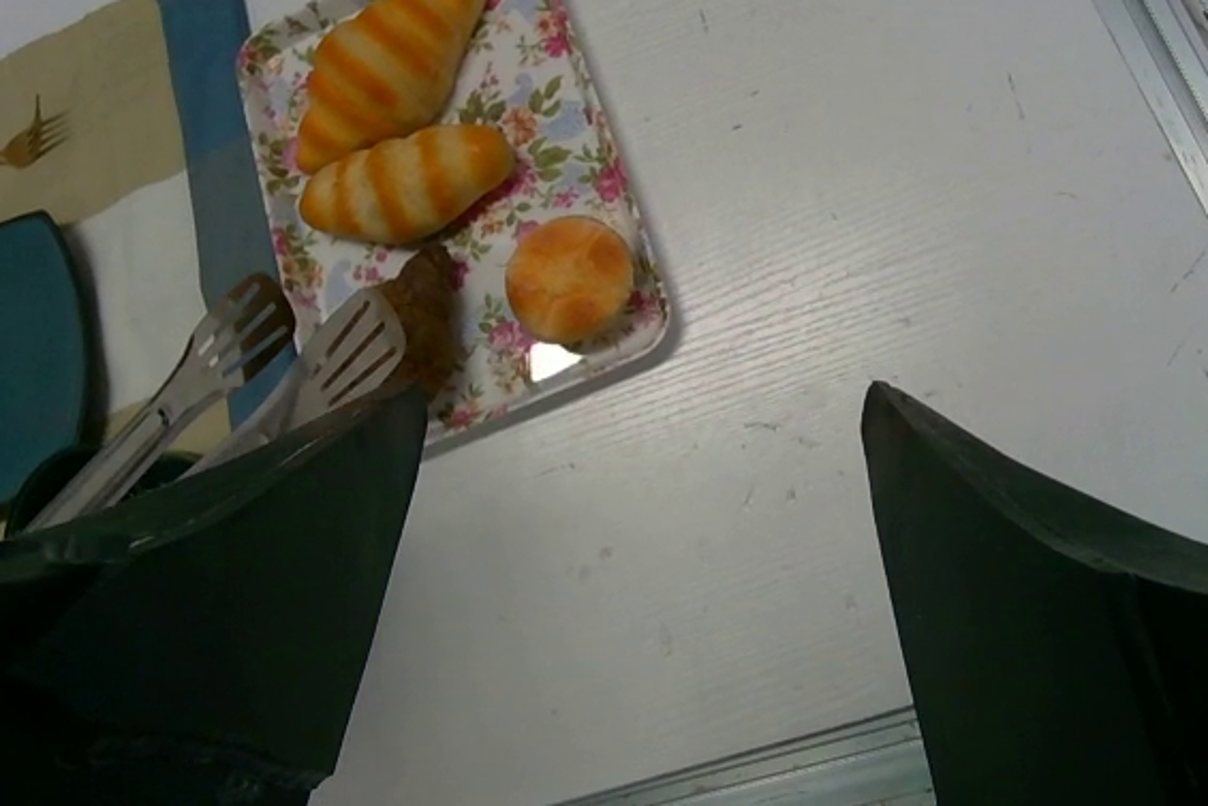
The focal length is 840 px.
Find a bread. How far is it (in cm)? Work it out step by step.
Position in the image: (383, 75)
Edges: (297, 128), (482, 9)
Span in pixels = sqrt((482 - 297)^2 + (128 - 9)^2) = 220 px
Actual span ≈ 13.0 cm
Depth = focal length * actual span / span in pixels = 840 * 13.0 / 220 = 49.6 cm
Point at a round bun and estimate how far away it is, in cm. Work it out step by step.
Position in the image: (569, 279)
Edges: (569, 217), (569, 343)
Span in pixels = 343 - 217 = 126 px
Actual span ≈ 6.5 cm
Depth = focal length * actual span / span in pixels = 840 * 6.5 / 126 = 43.3 cm
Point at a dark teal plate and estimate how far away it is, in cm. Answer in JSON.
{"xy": [37, 291], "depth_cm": 52.9}
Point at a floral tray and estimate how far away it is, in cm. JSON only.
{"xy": [527, 82], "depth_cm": 49.2}
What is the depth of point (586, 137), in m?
0.475
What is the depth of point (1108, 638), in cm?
7.0
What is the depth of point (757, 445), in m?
0.421
